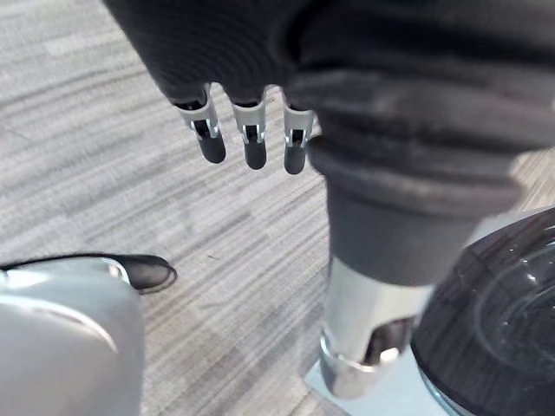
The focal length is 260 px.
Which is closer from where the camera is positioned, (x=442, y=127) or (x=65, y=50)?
(x=442, y=127)

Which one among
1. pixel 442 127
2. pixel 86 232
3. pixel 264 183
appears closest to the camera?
pixel 442 127

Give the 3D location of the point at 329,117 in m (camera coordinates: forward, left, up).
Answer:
(0.050, -0.009, 0.019)

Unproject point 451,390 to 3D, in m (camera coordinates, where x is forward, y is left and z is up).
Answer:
(0.331, -0.216, -0.222)

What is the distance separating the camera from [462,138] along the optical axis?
0.041 m

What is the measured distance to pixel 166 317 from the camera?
1.628 feet

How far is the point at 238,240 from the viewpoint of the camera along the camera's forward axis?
22.63 inches

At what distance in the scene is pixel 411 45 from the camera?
0.037 m

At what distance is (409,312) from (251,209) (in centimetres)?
54.4

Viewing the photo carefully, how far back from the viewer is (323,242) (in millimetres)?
649

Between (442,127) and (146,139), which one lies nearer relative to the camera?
(442,127)

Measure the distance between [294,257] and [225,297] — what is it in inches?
7.00

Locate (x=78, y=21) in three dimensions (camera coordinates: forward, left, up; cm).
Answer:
(53.9, 42.3, 40.8)

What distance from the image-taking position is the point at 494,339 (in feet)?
1.168

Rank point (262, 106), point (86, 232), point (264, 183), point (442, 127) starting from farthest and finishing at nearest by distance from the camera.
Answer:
point (264, 183) > point (86, 232) > point (262, 106) > point (442, 127)

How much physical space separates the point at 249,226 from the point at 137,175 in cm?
24.8

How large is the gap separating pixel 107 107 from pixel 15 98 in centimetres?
15.1

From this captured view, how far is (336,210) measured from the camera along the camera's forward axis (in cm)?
6.1

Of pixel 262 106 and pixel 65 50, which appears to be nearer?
pixel 262 106

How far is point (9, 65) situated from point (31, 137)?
0.498 feet

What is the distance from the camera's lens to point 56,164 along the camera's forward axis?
48.2 cm

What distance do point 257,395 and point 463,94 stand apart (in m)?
0.614

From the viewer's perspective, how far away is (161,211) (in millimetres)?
530
